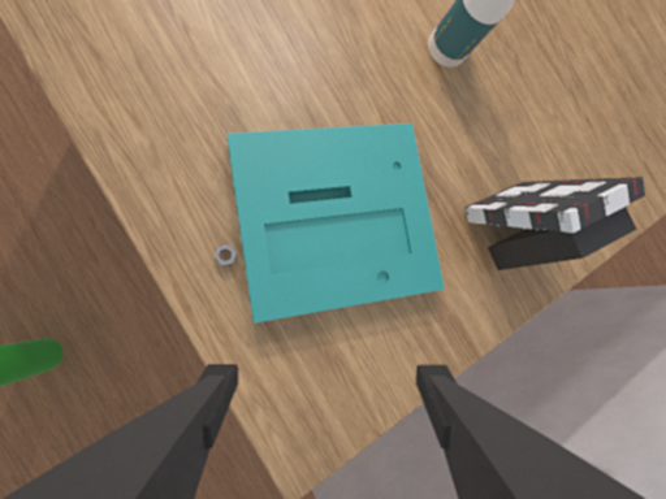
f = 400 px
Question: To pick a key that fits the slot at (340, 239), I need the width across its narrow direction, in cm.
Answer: approx. 5.1 centimeters

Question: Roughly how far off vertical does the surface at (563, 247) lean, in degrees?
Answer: approx. 0 degrees

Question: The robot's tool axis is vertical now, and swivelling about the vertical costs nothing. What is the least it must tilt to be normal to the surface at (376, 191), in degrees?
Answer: approx. 0 degrees

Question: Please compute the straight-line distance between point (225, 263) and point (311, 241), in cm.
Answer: approx. 8.9 centimeters

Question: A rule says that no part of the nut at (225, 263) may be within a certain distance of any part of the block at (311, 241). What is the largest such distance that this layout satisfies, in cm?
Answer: approx. 0.7 centimeters

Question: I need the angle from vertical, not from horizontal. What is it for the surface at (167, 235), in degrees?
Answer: approx. 90 degrees

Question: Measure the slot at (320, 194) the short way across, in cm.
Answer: approx. 1.3 centimeters

